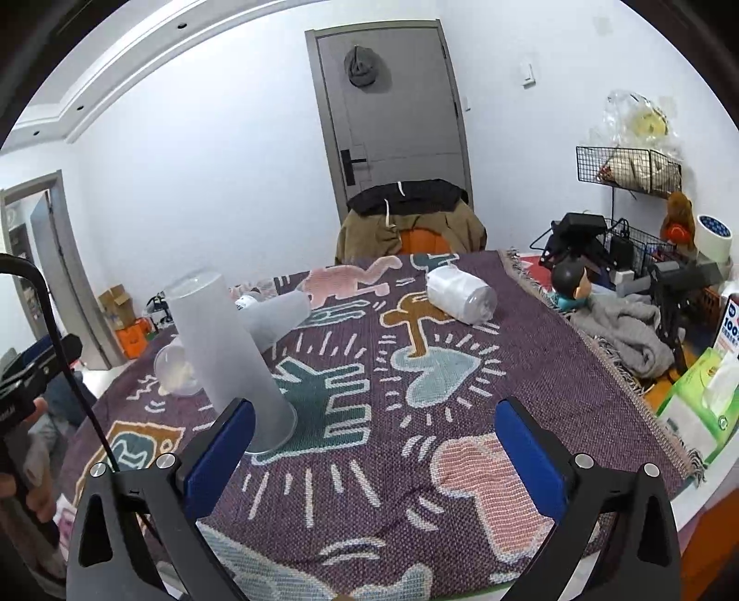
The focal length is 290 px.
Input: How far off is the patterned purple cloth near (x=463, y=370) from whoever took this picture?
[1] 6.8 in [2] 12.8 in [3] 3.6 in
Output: 2
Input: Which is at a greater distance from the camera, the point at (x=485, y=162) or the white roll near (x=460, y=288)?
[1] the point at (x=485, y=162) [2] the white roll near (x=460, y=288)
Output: 1
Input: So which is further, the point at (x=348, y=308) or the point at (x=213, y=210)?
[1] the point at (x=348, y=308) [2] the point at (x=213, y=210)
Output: 2
